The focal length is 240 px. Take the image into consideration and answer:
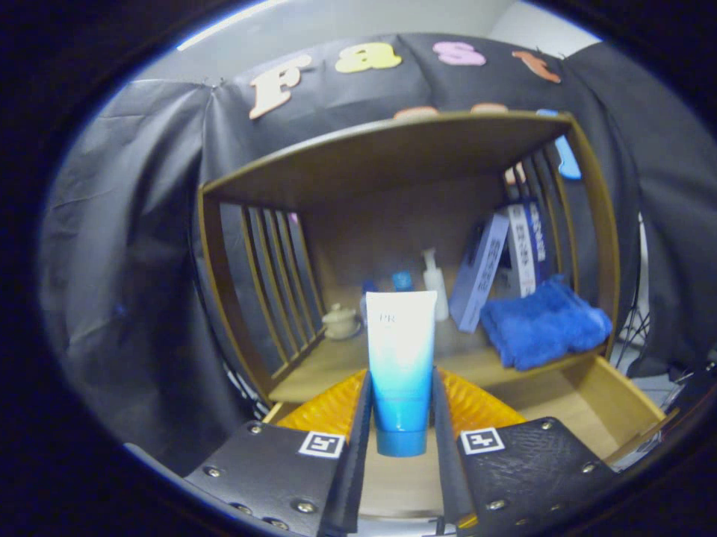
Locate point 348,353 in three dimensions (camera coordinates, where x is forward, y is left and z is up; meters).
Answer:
(0.451, 0.025, -0.190)

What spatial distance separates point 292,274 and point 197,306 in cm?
37.7

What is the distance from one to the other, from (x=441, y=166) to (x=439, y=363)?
405 millimetres

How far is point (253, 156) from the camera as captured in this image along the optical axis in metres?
0.656

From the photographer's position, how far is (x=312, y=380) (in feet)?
1.207

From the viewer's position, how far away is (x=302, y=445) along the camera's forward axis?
55 millimetres

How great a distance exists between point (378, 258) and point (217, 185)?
417 mm

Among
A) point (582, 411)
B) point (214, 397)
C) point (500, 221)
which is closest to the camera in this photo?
point (582, 411)

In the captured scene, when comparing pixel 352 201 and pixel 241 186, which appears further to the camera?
pixel 352 201

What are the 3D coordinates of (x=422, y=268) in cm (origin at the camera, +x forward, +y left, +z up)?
(58.3, -15.5, -0.1)

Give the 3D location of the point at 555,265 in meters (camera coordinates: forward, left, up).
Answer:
(0.333, -0.346, 0.010)

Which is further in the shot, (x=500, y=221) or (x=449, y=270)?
(x=449, y=270)

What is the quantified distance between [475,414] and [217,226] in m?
0.391

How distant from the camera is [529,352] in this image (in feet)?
0.760

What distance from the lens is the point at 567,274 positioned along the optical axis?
29.9 centimetres

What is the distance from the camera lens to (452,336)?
42.1 centimetres

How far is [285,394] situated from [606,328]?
48.5 centimetres

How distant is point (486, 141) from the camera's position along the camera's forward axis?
0.928ft

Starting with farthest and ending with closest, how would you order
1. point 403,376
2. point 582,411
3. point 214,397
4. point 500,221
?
1. point 214,397
2. point 500,221
3. point 582,411
4. point 403,376

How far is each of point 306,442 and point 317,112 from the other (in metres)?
0.828

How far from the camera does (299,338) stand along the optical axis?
49.4cm

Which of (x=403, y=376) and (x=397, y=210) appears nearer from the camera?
(x=403, y=376)

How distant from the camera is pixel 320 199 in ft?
1.745
